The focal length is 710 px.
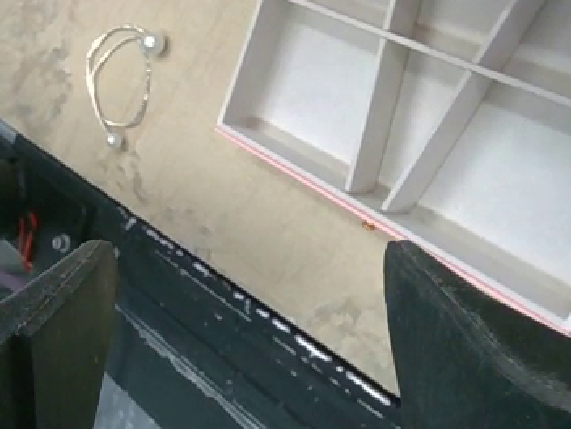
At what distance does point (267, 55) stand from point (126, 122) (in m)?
0.15

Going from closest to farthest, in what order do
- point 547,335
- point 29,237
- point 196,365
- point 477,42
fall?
point 547,335, point 477,42, point 196,365, point 29,237

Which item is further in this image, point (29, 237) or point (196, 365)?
point (29, 237)

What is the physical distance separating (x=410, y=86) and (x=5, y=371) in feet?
0.97

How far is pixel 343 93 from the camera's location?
37.8 centimetres

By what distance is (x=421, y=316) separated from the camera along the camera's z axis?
0.12 m

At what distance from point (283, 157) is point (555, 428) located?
31.7 cm

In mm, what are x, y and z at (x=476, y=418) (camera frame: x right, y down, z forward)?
(24, 26, 91)

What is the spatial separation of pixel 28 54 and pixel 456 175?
404 millimetres

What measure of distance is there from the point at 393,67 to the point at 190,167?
16.9cm

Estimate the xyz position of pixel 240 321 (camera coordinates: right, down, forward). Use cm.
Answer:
(-2.8, 6.4, 42.9)

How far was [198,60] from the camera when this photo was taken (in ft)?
1.50

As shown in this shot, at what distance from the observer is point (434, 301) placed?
0.11 metres

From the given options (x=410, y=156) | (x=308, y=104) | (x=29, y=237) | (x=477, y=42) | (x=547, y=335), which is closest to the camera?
(x=547, y=335)

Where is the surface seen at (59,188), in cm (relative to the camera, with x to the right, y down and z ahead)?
(-17.6, -2.0, 53.7)

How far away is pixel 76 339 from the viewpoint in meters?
0.12

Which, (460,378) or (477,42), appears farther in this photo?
(477,42)

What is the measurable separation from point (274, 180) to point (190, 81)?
100 millimetres

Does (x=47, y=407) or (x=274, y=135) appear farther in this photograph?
(x=274, y=135)

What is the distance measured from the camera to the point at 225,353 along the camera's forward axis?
1.418ft

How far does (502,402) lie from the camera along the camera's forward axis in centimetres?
8.1

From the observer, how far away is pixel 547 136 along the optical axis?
1.024 feet

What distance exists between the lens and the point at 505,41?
0.31m
